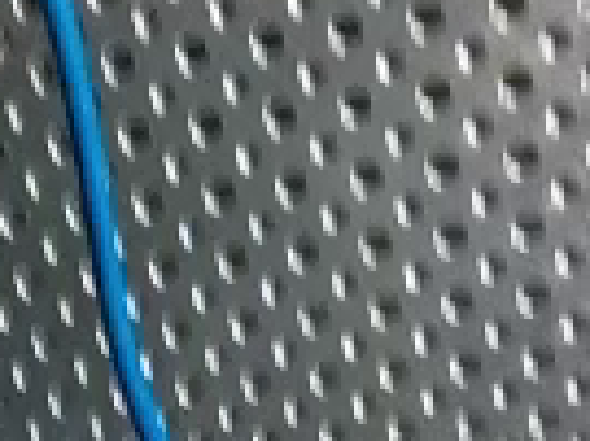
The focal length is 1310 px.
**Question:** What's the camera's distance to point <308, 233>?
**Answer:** About 35.8 cm

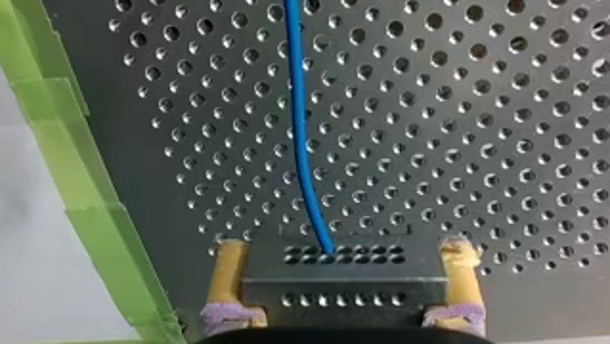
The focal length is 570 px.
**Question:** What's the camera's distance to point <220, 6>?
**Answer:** About 30.9 cm

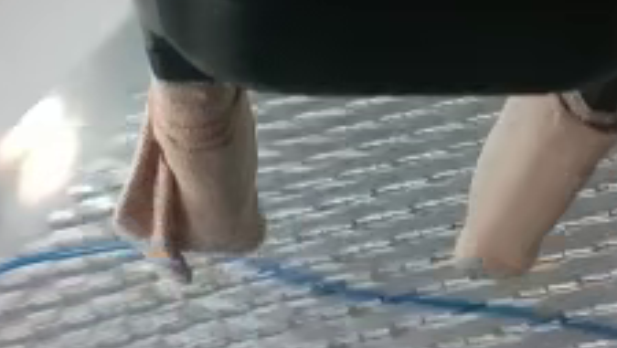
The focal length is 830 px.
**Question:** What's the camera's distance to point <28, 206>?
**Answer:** About 42.1 cm

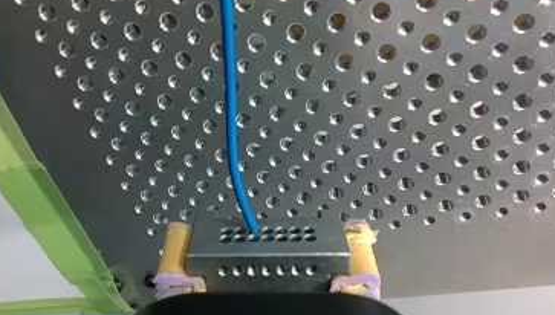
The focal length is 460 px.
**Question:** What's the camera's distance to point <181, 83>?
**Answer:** About 24.5 cm

